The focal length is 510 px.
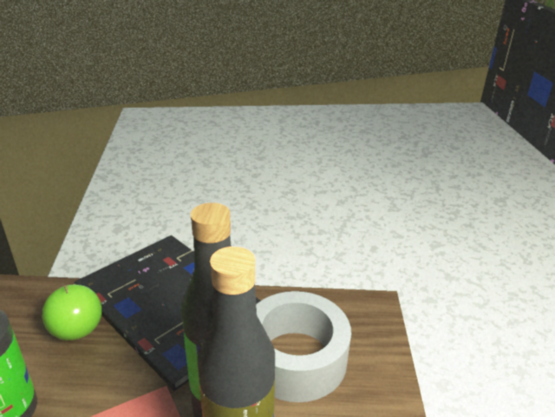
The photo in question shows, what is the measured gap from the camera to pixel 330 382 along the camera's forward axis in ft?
1.695

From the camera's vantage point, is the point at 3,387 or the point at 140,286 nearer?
the point at 3,387

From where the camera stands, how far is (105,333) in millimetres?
590

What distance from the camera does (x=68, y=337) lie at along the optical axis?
0.557 meters

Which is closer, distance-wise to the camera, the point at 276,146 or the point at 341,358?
the point at 341,358

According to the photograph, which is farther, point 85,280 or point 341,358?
point 85,280

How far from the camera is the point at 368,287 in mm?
665

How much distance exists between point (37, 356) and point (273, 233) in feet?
1.159

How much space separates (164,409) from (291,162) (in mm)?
554

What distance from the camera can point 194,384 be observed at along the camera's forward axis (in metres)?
0.462

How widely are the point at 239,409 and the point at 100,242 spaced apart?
0.437 m

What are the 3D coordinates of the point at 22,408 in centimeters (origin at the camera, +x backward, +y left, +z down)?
(-48.1, 24.2, 18.9)

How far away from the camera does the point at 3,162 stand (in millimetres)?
2630

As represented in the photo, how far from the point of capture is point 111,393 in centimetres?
52.0

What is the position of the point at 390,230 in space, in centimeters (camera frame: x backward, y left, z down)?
(-77.6, -17.3, 3.4)

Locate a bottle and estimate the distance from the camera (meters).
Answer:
(236, 343), 0.357 meters

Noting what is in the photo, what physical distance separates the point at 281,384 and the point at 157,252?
0.281 metres

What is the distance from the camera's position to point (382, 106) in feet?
3.965
